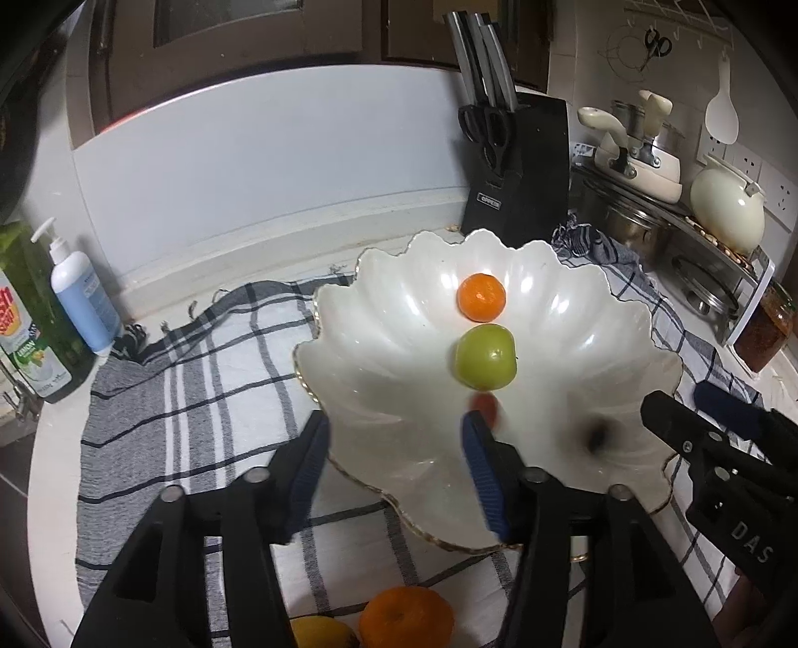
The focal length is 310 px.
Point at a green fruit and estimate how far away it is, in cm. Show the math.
Location: (486, 349)
Edge pixels: (485, 323), (485, 391)
Span in the image = 391 - 323 = 68 px
Real span ≈ 4.9 cm
Distance = focal length × real span / span in the image = 310 × 4.9 / 68 = 22.3 cm
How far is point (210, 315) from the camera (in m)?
0.28
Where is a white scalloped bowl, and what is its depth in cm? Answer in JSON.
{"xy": [375, 365], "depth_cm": 23.5}
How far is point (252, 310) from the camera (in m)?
0.30
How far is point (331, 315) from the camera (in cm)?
21.6
